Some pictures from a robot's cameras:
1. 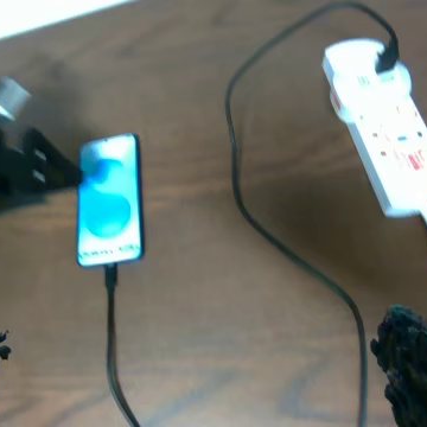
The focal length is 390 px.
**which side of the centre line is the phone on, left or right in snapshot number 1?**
Left

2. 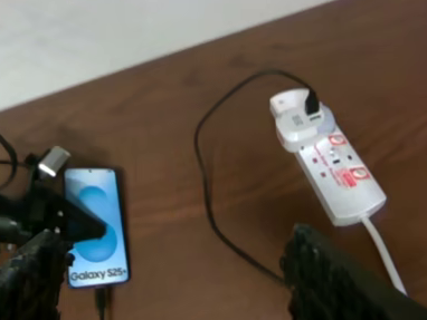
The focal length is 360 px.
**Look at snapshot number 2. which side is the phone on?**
Left

